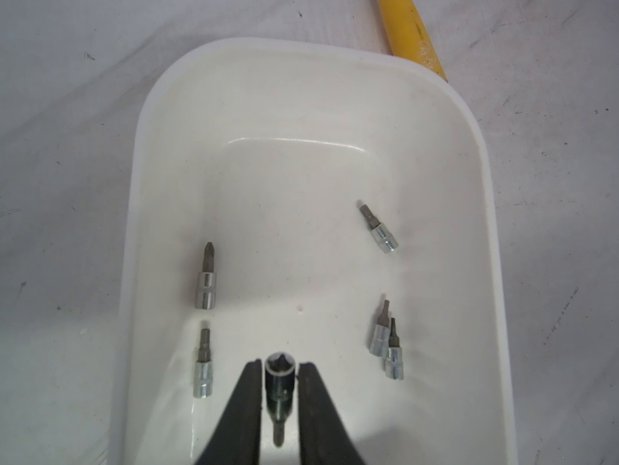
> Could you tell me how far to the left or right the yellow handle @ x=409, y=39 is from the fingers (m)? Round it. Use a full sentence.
The horizontal offset in the image from the tool tip to the yellow handle @ x=409, y=39 is 0.09 m to the right.
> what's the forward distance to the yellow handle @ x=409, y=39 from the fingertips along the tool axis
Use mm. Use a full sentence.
The axial distance from the jaws to the yellow handle @ x=409, y=39 is 159 mm.
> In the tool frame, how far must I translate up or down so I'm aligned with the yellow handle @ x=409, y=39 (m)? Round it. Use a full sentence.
The TCP, moving up or down in the tool frame to center on the yellow handle @ x=409, y=39, needs to go 0.12 m up.
